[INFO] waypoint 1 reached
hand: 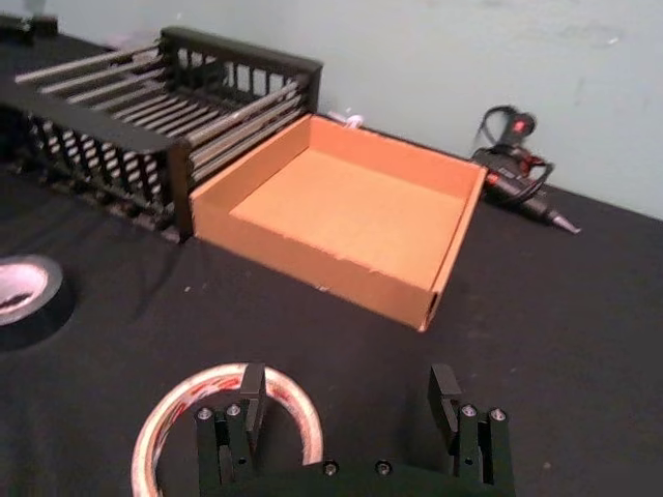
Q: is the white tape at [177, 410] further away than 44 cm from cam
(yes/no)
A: No
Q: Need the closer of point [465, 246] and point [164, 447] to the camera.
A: Point [164, 447].
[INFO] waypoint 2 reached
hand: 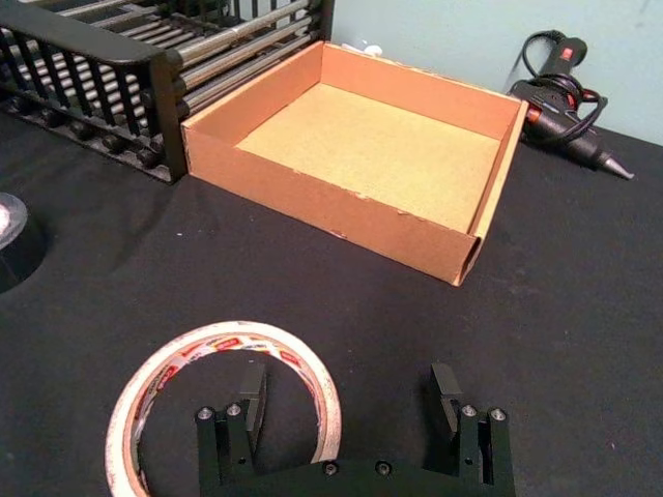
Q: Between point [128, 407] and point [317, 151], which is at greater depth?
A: Point [317, 151] is further away.
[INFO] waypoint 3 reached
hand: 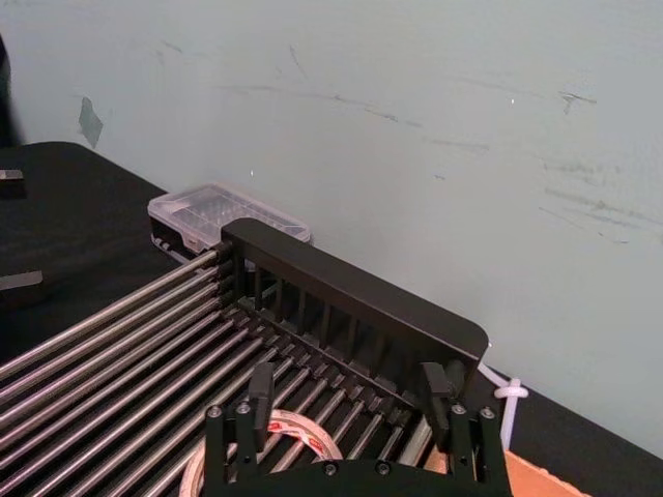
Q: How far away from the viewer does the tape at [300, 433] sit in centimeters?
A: Close to 26.2 cm.
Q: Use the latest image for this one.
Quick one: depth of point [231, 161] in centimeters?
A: 46.7 cm or so.
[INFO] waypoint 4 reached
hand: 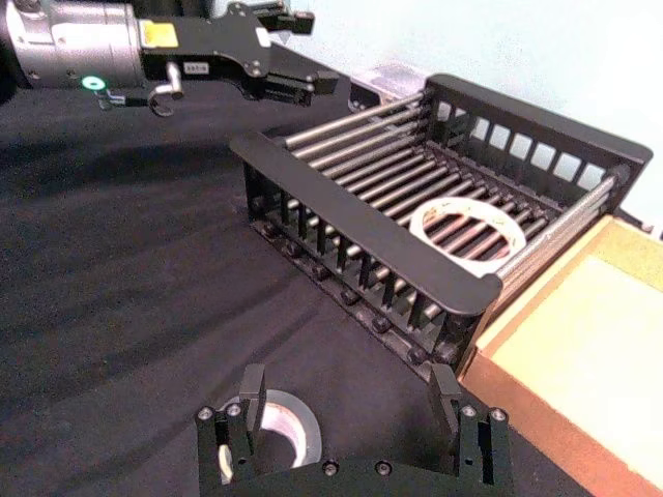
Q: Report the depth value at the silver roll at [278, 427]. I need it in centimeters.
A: Somewhere near 22.3 cm.
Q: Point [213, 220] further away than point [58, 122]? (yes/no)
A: No
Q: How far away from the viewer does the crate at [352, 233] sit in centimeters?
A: The depth is 22.8 cm.
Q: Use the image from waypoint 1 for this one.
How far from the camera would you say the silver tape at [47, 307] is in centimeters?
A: That's 24.0 cm.
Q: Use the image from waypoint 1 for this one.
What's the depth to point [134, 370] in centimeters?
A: 23.8 cm from the camera.
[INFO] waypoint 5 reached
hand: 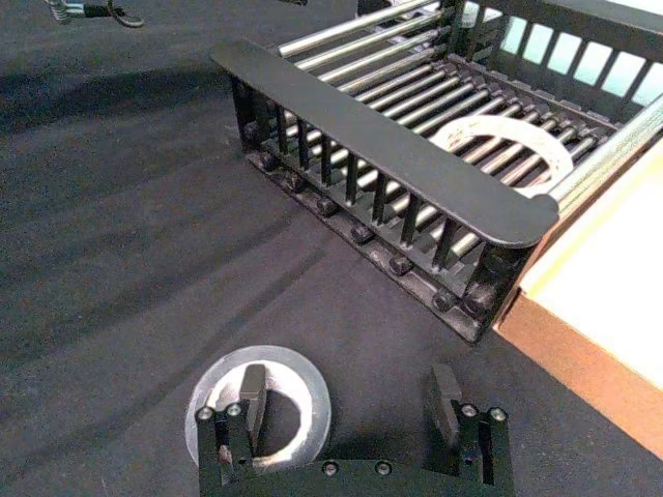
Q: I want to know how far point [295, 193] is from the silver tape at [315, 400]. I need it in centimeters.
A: Estimated: 15.4 cm.
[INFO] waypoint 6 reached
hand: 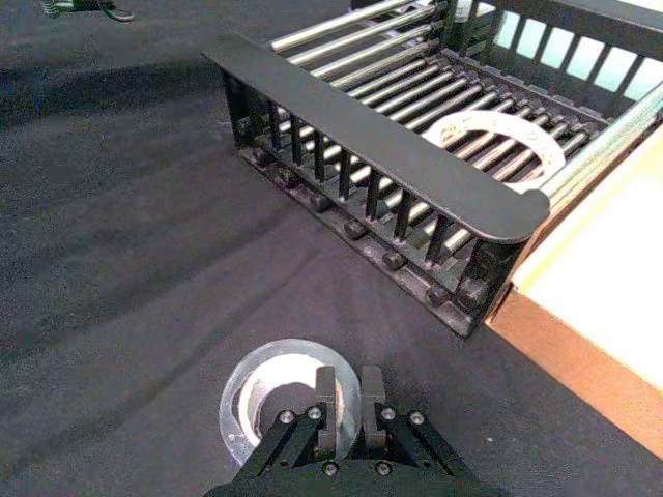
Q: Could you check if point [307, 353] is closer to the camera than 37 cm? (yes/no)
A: Yes
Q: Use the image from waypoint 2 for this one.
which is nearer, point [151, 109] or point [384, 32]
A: Point [151, 109] sits closer.
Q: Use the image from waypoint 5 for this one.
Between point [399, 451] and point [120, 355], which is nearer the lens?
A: Looks like point [399, 451].
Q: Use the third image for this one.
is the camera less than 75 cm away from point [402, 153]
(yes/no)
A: Yes
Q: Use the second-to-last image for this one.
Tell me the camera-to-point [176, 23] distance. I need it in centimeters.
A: That's 49.9 cm.
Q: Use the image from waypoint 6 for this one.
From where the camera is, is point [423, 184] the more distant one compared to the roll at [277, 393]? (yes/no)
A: No
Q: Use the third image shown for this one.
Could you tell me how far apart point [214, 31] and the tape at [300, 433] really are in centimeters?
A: approx 38.3 cm
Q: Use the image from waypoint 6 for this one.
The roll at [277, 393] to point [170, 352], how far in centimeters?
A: I'd say 6.1 cm.
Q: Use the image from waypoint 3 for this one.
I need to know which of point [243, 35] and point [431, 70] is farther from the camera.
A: I think point [243, 35].
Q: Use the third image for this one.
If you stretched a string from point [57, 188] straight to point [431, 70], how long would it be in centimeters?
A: Just about 50.6 cm.
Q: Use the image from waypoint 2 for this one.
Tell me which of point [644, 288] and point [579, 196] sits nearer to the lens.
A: That's point [644, 288].
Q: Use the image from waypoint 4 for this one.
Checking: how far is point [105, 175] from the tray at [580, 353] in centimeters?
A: approx 45.5 cm
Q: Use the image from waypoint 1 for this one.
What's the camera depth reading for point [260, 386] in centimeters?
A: Close to 16.7 cm.
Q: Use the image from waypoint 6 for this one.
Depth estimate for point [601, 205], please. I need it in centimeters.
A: Roughly 25.0 cm.
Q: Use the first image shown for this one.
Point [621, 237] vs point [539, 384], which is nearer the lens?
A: Point [539, 384] is closest.
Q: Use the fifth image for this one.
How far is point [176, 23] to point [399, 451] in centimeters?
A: About 54.1 cm, straight-line.
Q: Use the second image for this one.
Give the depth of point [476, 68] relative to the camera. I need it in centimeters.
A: I'd say 44.6 cm.
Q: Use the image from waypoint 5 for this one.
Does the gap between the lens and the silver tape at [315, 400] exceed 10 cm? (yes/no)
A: Yes
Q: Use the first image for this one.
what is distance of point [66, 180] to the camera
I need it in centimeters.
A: It's roughly 36.7 cm from the lens.
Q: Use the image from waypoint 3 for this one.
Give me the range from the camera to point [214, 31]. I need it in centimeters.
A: About 40.7 cm.
